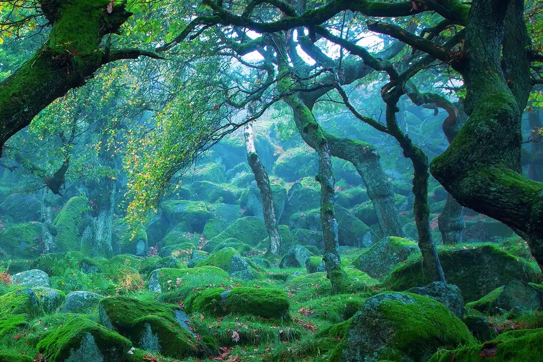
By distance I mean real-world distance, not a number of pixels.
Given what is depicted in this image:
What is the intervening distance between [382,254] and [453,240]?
359 centimetres

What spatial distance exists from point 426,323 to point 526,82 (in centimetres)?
548

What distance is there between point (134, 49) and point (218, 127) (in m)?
9.28

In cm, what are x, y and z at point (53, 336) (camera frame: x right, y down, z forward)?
(-357, 254, 913)

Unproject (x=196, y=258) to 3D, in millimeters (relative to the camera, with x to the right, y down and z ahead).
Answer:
(-3588, 3699, 27379)

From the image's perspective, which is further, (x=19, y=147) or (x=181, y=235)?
(x=181, y=235)

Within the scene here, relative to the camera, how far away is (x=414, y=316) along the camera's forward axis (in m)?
8.56

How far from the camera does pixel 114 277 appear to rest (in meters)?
21.0

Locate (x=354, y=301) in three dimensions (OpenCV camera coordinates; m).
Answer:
(1.91, 2.80, 13.48)

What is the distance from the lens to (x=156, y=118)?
20004 millimetres

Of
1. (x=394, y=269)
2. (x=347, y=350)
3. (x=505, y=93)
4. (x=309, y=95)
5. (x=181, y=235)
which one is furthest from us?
(x=181, y=235)

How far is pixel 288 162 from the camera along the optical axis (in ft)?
153

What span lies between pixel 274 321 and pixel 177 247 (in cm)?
2356

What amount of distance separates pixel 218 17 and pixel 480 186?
5.82m

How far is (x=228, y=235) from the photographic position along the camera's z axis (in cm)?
3500

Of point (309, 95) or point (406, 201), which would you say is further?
point (406, 201)

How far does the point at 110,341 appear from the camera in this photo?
8482 millimetres

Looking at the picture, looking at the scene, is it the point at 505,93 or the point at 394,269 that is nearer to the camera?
the point at 505,93

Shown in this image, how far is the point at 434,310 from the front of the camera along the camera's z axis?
8870mm

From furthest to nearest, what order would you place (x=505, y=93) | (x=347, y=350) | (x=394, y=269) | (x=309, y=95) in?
(x=309, y=95) → (x=394, y=269) → (x=505, y=93) → (x=347, y=350)

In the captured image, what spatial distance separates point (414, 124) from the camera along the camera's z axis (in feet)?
153

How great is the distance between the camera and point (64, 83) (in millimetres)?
8463

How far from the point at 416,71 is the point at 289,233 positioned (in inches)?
900
